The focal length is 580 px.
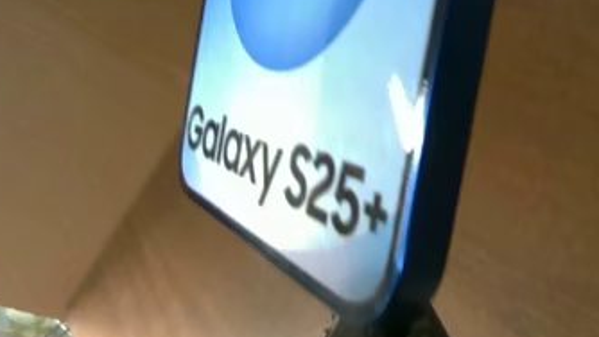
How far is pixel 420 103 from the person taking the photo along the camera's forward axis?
0.062 m

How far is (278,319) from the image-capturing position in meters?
0.565

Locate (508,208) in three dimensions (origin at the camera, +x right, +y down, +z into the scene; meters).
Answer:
(0.155, 0.030, 0.418)

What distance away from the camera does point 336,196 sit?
74 mm

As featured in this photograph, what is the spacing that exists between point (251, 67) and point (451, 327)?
363 millimetres

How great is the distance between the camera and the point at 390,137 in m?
0.066

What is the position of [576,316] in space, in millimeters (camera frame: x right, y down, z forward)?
(172, 93, 348)

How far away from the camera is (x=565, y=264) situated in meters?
0.366

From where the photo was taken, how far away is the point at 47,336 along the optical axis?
7.973ft

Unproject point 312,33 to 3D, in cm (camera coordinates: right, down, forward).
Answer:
(0.2, -1.9, 8.2)

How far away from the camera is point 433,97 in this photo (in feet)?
0.201

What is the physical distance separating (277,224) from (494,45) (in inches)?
18.15

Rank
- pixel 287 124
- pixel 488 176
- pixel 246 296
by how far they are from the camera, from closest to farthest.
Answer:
pixel 287 124, pixel 488 176, pixel 246 296

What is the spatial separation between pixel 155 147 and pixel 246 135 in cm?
84.6

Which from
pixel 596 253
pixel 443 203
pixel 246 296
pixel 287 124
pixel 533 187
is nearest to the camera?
pixel 443 203

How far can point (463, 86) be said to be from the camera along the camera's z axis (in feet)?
0.203

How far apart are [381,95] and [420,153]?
0.033 feet

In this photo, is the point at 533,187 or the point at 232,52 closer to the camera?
the point at 232,52

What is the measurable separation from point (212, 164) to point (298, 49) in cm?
3.3

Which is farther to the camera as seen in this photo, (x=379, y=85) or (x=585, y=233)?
(x=585, y=233)

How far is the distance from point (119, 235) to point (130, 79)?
23.0cm

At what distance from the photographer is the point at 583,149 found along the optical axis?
1.267 feet

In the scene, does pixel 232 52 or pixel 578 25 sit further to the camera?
pixel 578 25
